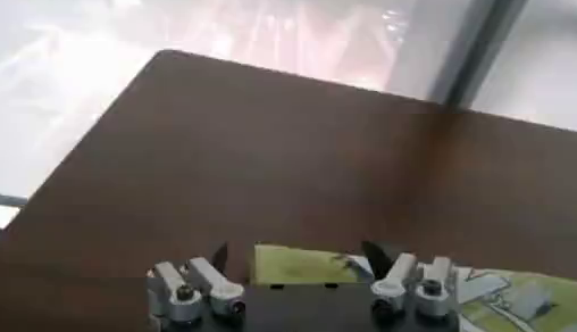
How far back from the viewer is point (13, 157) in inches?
36.30

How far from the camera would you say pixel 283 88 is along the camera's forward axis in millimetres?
547

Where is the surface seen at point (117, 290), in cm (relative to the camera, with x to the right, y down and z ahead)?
(-11.6, 8.4, 25.1)

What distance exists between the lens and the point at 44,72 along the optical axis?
2.555 ft

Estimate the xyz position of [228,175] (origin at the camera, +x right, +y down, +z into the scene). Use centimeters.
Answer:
(-5.9, 0.9, 37.0)

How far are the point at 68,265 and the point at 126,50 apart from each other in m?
0.595

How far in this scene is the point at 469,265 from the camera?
0.336 meters

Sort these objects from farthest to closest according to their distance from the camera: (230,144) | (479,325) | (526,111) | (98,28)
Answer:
(526,111)
(98,28)
(230,144)
(479,325)

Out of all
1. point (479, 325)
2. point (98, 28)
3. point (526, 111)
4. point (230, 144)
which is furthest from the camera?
point (526, 111)

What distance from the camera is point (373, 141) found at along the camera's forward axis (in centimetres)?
47.7

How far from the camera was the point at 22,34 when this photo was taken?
2.400ft

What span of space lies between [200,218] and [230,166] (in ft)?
0.259

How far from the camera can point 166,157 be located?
37.3 cm

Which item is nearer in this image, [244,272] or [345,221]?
[244,272]

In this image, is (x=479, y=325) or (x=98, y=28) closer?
(x=479, y=325)

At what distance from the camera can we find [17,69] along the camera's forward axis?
77.8 cm

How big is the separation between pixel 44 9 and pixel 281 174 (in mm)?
632

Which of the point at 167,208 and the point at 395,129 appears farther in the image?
the point at 395,129

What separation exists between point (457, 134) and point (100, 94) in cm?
71.1

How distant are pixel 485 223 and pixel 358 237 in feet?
0.492

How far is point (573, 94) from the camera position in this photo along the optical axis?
0.796 m

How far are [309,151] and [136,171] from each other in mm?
186

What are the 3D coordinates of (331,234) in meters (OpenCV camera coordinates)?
(0.037, 0.061, 0.333)
